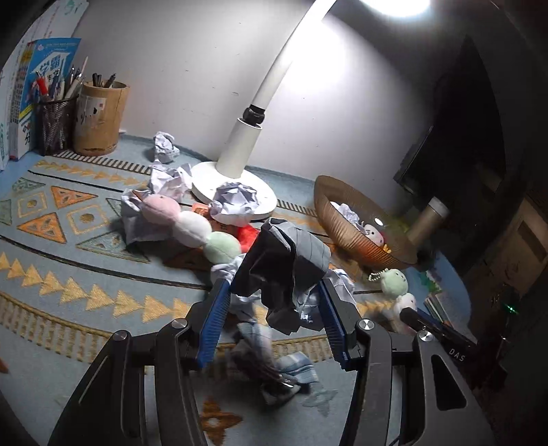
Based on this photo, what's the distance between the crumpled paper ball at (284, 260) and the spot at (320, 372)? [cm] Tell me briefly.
Straight line: 15.0 cm.
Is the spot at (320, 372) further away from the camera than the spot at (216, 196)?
nope
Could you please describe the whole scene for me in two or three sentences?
Two dark gripper fingers reach over a table with a blue, orange and cream pattern, with a dark crumpled item at their tips. Crumpled pale items and pastel rounded objects are scattered around, with a brown bowl tipped on its side nearby. Containers of pens stand at the back left, and a white stand rises from a round base.
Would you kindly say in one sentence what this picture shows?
It shows a gripper working over a cluttered patterned table strewn with crumpled items.
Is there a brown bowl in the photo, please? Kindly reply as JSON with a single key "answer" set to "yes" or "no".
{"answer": "yes"}
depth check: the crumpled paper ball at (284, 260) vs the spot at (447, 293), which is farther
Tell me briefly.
It's the spot at (447, 293).
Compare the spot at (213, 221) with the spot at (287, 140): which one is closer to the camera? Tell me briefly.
The spot at (213, 221) is nearer.
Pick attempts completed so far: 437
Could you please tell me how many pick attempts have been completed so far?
437 pick attempts
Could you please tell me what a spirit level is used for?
A spirit level is used to check whether a surface is perfectly horizontal or vertical.
